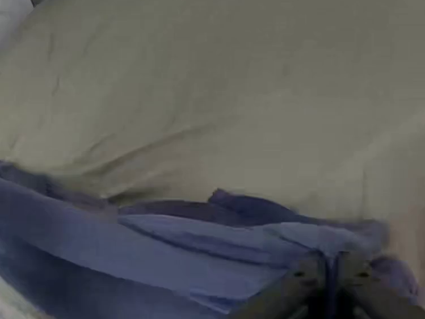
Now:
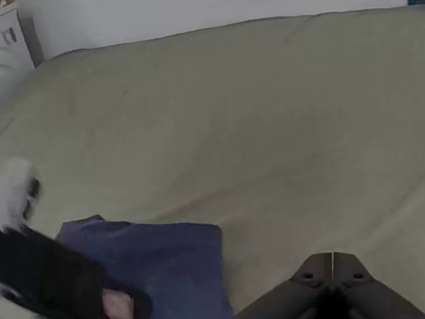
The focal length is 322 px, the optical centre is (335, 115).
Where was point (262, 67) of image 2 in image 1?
[230, 3]
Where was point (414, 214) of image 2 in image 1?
[326, 200]
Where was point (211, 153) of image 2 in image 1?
[151, 105]
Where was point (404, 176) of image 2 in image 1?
[331, 149]
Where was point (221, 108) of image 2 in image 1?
[174, 52]
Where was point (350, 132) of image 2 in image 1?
[290, 86]
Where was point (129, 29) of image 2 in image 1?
out of view
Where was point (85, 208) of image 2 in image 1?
[42, 162]
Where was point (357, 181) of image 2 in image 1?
[277, 149]
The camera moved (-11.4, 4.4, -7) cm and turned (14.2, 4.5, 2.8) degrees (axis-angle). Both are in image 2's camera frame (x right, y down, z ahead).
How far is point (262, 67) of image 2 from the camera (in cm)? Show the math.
Match in image 1: (230, 3)
Lens distortion: too large to triangulate
Estimated depth ≈ 72.6 cm
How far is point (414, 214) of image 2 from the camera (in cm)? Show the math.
Match in image 1: (326, 200)
Lens distortion: too large to triangulate
Estimated depth ≈ 34.4 cm
